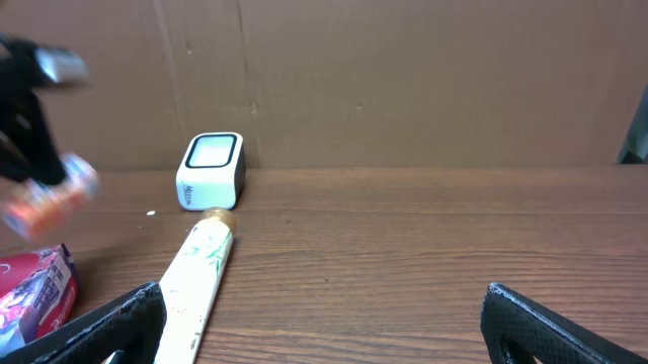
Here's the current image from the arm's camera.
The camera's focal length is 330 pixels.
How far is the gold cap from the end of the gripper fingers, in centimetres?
35.4 cm
